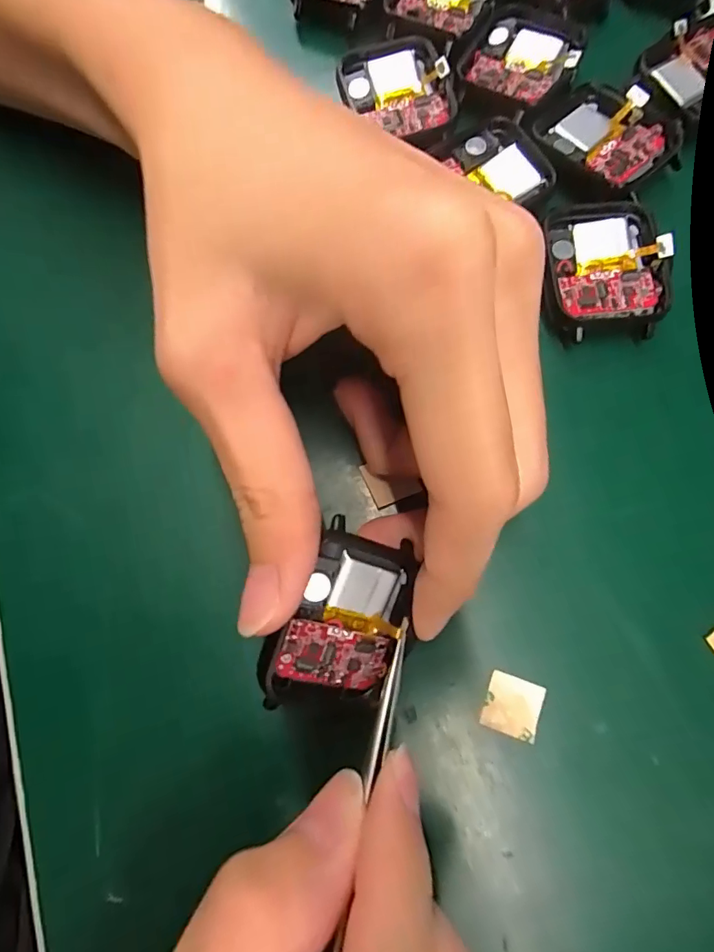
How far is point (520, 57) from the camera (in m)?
0.168
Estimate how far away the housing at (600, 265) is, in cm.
15.3
